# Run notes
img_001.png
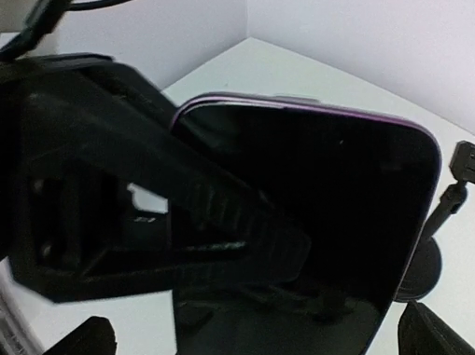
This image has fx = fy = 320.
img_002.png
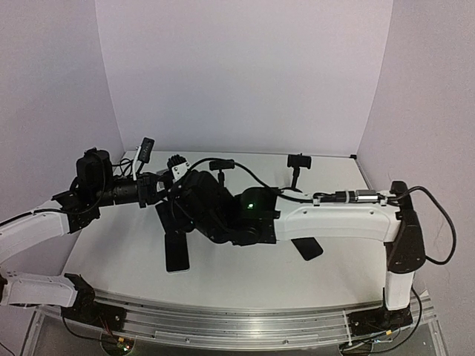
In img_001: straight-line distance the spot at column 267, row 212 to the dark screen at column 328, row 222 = 2.6 cm
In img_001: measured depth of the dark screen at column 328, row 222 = 9.5 cm
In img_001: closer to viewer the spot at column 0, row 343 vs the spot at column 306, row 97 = the spot at column 0, row 343
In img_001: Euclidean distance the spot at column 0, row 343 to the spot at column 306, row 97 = 62.2 cm
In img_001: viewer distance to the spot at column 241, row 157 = 8.8 cm
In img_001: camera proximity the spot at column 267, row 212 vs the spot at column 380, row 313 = the spot at column 267, row 212
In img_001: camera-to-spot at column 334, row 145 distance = 8.6 cm
